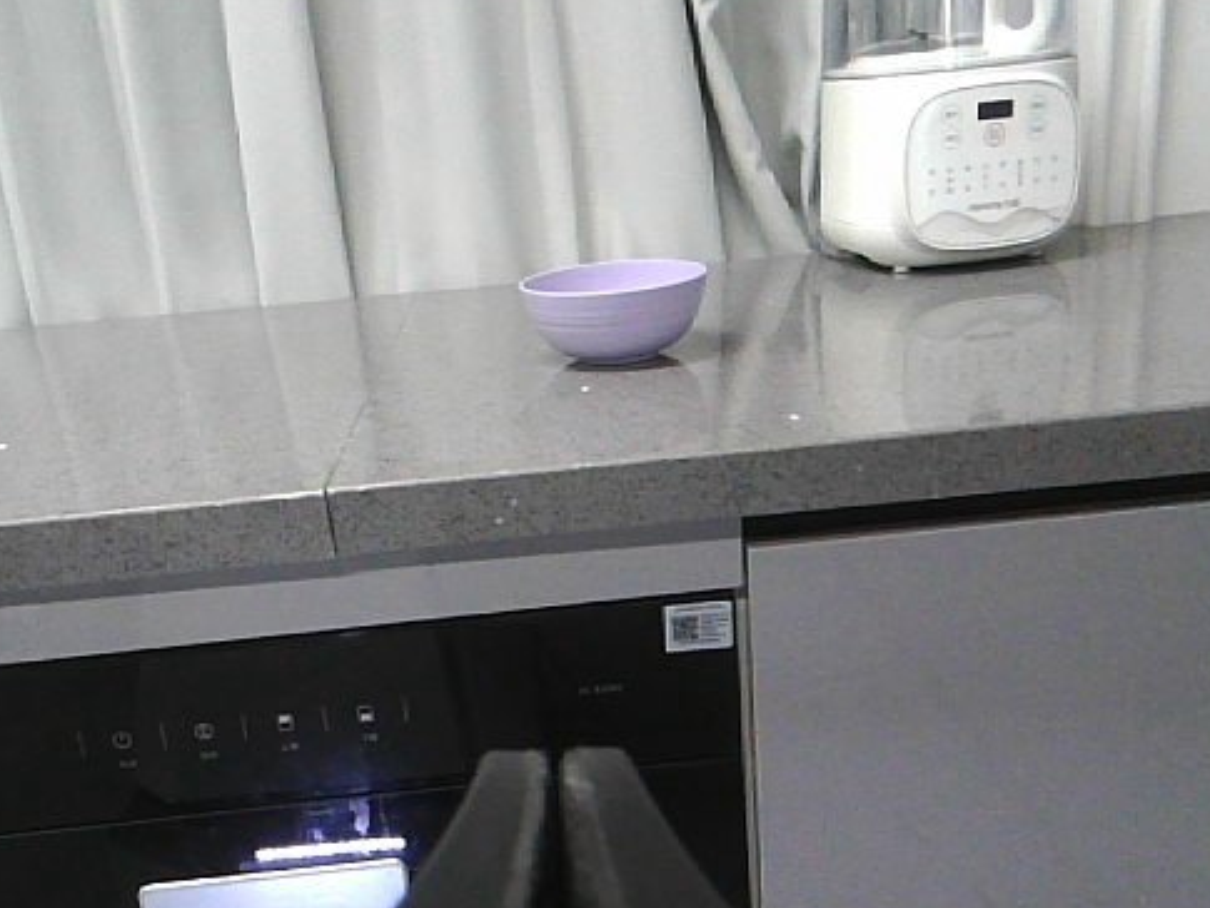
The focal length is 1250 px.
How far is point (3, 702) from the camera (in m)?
0.73
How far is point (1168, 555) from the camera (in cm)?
71.7
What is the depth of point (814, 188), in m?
1.28
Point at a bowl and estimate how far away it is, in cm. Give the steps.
Location: (617, 310)
Opposite edges: (530, 311), (694, 311)
Size in the image = 694 - 530 = 164 px
Actual size ≈ 11.4 cm
Distance = focal length × actual size / size in the image = 1250 × 11.4 / 164 = 86.9 cm
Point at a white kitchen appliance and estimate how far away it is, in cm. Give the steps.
Location: (949, 120)
Opposite edges: (822, 120), (1076, 120)
Size in the image = 1076 - 822 = 254 px
Actual size ≈ 21.8 cm
Distance = focal length × actual size / size in the image = 1250 × 21.8 / 254 = 107.3 cm
